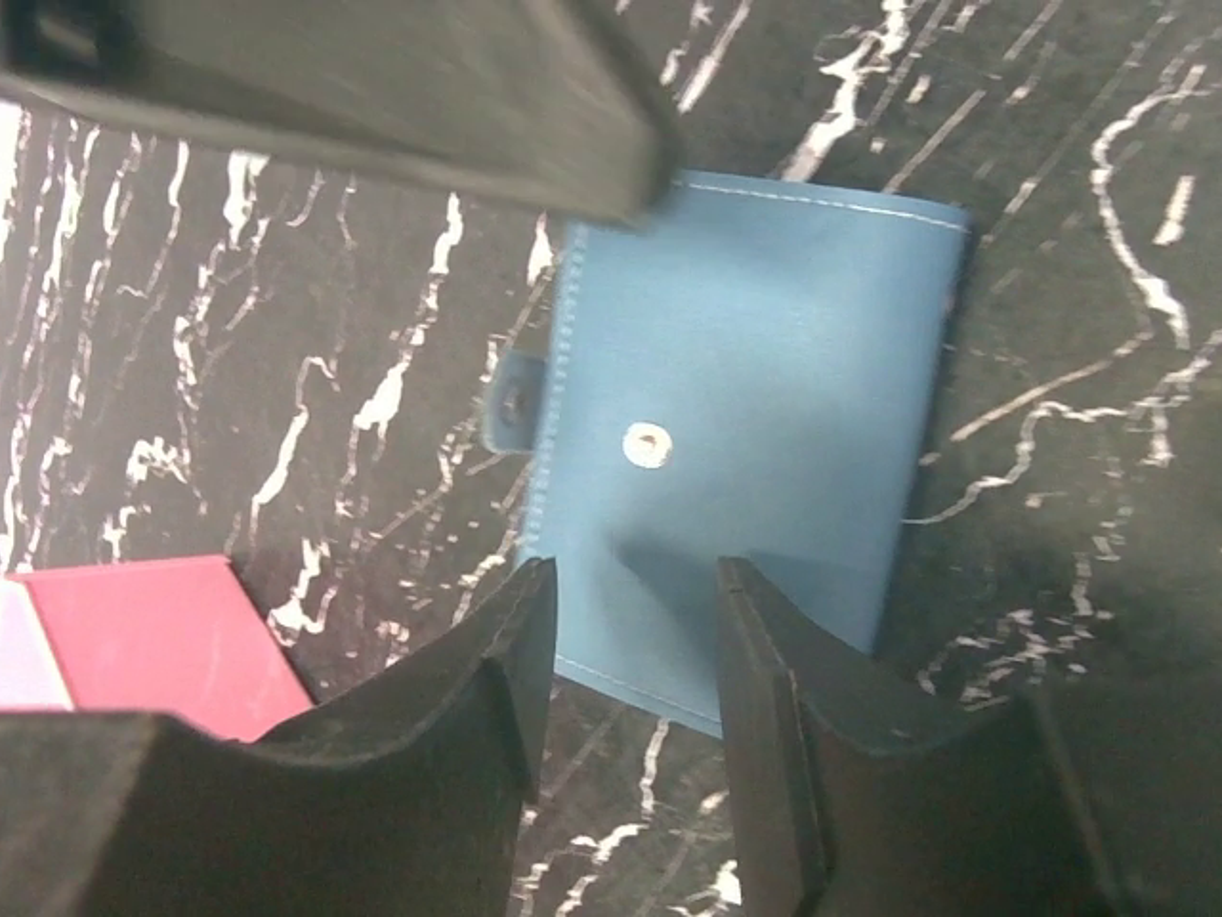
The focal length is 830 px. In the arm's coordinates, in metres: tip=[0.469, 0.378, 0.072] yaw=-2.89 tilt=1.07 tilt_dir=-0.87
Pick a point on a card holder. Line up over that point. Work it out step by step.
Card holder: at (713, 415)
Where the gripper would land: (678, 557)
Offset right in the image ≈ 0.009 m
Offset up in the image ≈ 0.028 m
Image right, in the arm's axes = (cos(yaw), sin(yaw)) = (cos(-2.89), sin(-2.89)) = (-0.969, -0.249)
Image up, in the arm's axes = (-sin(yaw), cos(yaw)) = (0.249, -0.969)
Move = offset right × image right + offset up × image up = 0.009 × (-0.969, -0.249) + 0.028 × (0.249, -0.969) = (-0.002, -0.029) m
Goal = tip + move = (0.469, 0.378) + (-0.002, -0.029) = (0.467, 0.349) m
Distance to move = √((-0.002)² + (-0.029)²) = 0.029 m
Already lined up (within 0.02 m)? 0.029 ≥ 0.02, so no
